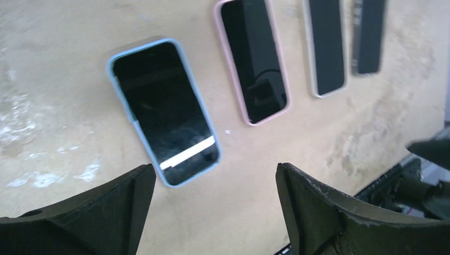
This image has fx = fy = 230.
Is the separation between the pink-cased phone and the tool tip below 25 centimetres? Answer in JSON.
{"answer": true}
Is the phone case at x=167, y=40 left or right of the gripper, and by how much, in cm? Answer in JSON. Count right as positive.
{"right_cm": -5.3}
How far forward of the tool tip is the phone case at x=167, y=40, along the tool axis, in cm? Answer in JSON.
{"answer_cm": 13.9}
